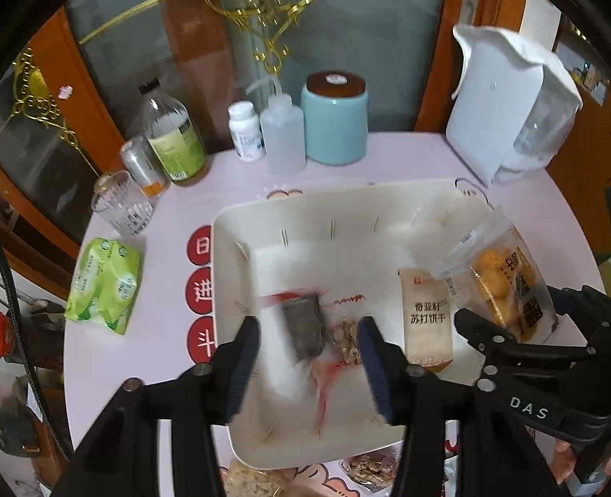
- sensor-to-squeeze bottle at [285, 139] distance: 32.7 cm
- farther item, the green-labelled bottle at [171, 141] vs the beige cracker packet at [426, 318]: the green-labelled bottle
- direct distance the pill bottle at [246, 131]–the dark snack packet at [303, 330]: 29.6 cm
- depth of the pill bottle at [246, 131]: 34.3 cm
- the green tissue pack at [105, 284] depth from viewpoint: 26.0 cm
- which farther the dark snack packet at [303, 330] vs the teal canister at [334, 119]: the teal canister
